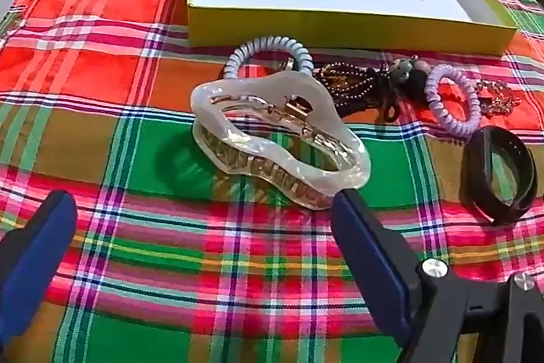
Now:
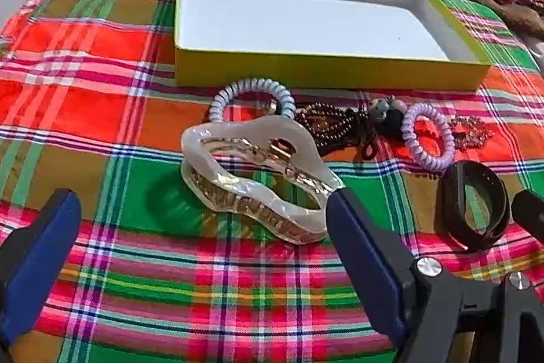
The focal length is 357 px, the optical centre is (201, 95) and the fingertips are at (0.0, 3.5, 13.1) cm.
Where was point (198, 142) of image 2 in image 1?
[208, 99]
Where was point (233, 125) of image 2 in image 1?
[247, 81]
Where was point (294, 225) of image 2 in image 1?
[310, 188]
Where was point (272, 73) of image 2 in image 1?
[290, 32]
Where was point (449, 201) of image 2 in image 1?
[474, 169]
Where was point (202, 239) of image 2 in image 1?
[213, 203]
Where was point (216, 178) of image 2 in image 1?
[226, 136]
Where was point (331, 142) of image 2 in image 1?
[351, 103]
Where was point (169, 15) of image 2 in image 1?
out of view
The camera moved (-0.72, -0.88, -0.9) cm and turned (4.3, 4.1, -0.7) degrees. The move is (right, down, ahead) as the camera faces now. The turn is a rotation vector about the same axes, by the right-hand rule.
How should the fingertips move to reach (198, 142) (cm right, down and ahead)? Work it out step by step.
In image 1: (208, 99)
Lens distortion: small
With the camera's turn undone = (208, 99) rotated by (-4.3, -4.1, 0.7) degrees = (182, 126)
Parallax in x = 182 − 198 = -16 px
Pixels from centre = 182 − 201 = -19 px
Depth = (focal length × move right − pixels from centre × move ahead) / parallax = (357 × (-0.72) − (-19) × (-0.9)) / (-16) = (-257.04 − 17.1) / (-16) = -274.14 / (-16) = 17.1 cm
Right of the camera = (x − centre x) × depth / focal length = (198 − 201) × 17.1 / 357 = -0.1 cm
Down from the camera = (y − centre y) × depth / focal length = (142 − 95) × 17.1 / 357 = 2.3 cm
Offset = (right, down, depth) − fingertips = (-0.1, 2.3, 17.1) − (0.0, 3.5, 13.1) = (-0.1, -1.2, 4.0) cm
Between the fingers? no
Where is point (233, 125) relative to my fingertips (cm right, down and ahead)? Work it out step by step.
In image 1: (247, 81)
Lens distortion: small
With the camera's turn undone = (247, 81) rotated by (-4.3, -4.1, 0.7) degrees = (221, 108)
Parallax in y = 108 − 125 = -17 px
Pixels from centre = 108 − 95 = 13 px
Depth = (focal length × move down − pixels from centre × move ahead) / parallax = (357 × (-0.88) − 13 × (-0.9)) / (-17) = (-314.16 − (-11.7)) / (-17) = -302.46 / (-17) = 17.8 cm
Right of the camera = (x − centre x) × depth / focal length = (233 − 201) × 17.8 / 357 = 1.6 cm
Down from the camera = (y − centre y) × depth / focal length = (125 − 95) × 17.8 / 357 = 1.5 cm
Offset = (right, down, depth) − fingertips = (1.6, 1.5, 17.8) − (0.0, 3.5, 13.1) = (1.6, -2.0, 4.7) cm
Between the fingers? no
